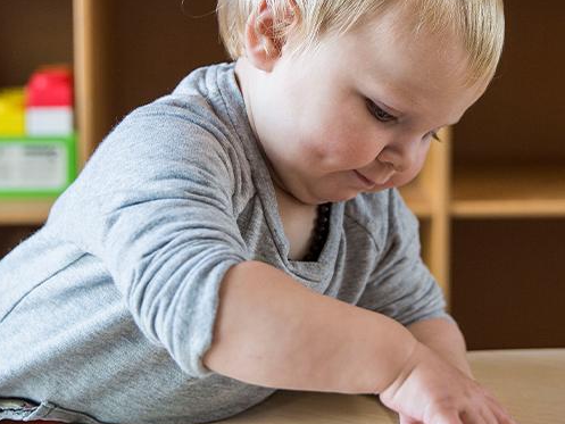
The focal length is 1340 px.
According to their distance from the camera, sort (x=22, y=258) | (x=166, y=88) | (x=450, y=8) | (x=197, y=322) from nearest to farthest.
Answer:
(x=197, y=322), (x=450, y=8), (x=22, y=258), (x=166, y=88)

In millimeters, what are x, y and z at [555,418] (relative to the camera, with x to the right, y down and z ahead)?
(193, 147, 943)

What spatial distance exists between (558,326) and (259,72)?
1.53 m

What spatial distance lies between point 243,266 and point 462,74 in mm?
230

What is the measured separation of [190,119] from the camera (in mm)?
957

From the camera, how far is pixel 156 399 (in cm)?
95

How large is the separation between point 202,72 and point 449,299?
1315mm

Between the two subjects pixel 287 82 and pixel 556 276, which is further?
pixel 556 276

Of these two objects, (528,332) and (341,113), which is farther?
(528,332)

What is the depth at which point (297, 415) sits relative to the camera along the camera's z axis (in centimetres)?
97

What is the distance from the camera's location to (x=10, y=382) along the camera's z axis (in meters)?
0.97

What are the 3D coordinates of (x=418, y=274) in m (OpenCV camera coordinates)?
(0.12, 0.05, 1.15)

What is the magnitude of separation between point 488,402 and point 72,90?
4.33 feet

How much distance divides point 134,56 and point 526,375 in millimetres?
1354

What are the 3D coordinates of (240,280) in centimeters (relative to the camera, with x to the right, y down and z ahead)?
(-2, 4, 77)

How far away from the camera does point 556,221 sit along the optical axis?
2376 mm

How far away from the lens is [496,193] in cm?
200

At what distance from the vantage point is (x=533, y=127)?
232cm

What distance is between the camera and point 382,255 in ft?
3.77

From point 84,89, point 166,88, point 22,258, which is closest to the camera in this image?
point 22,258

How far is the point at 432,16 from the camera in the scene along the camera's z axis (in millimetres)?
889

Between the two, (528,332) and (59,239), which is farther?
(528,332)

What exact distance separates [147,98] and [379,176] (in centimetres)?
134
